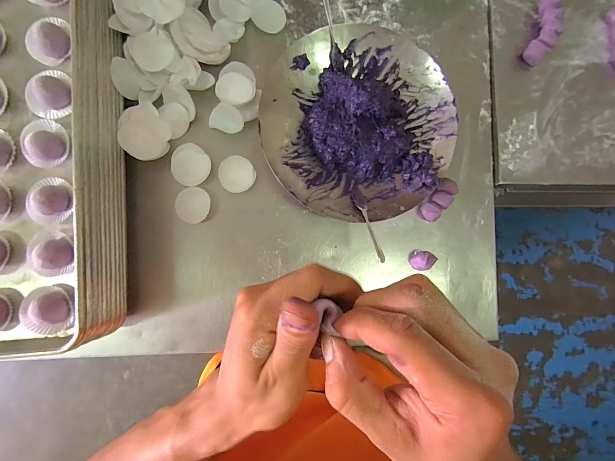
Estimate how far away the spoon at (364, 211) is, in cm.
42.9
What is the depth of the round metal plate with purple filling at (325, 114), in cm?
45.8
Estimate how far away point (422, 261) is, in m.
0.47
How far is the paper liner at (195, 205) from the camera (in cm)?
45.3
